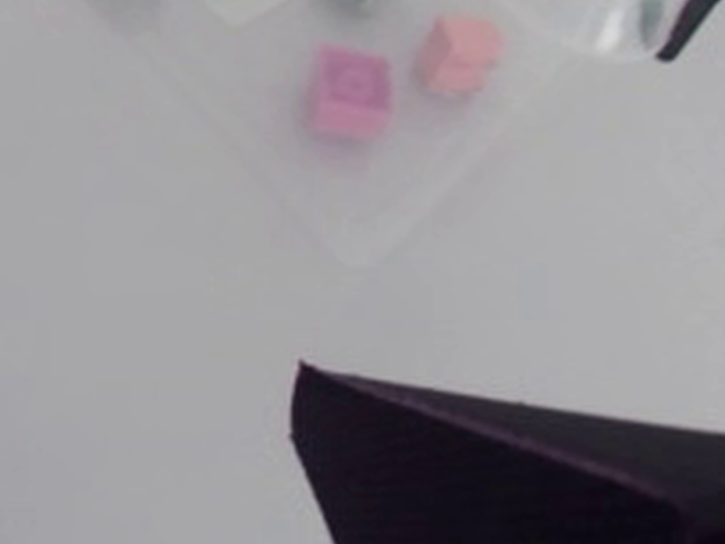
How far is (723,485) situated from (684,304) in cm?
34.8

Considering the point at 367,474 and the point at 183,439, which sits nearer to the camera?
the point at 367,474

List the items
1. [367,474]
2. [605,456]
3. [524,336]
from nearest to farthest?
[605,456]
[367,474]
[524,336]

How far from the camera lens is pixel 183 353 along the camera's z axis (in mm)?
280

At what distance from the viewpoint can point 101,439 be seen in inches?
10.10

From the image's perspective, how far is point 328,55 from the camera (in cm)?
24.4

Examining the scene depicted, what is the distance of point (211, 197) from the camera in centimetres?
31.3

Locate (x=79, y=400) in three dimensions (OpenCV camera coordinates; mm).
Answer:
(-93, 45, 260)

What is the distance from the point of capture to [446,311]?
32.7 centimetres

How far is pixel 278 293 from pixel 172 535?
9.8 centimetres

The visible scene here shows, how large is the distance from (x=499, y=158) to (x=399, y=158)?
0.127 metres

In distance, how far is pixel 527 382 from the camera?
0.326m

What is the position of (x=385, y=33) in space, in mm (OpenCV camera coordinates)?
(8, -64, 217)

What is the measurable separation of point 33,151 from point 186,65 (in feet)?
0.234

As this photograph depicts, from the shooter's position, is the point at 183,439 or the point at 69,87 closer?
the point at 183,439

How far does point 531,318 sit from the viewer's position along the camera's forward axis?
13.37 inches

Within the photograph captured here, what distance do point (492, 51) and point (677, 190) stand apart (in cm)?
25.9

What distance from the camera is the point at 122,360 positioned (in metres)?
0.271

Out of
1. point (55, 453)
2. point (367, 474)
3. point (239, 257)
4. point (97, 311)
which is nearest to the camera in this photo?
point (367, 474)

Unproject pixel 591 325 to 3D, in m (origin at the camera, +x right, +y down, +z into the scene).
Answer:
(0.104, 0.025, 0.350)

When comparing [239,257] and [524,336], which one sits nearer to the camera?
[239,257]

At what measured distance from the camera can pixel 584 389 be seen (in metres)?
0.334

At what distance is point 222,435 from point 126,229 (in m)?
0.087
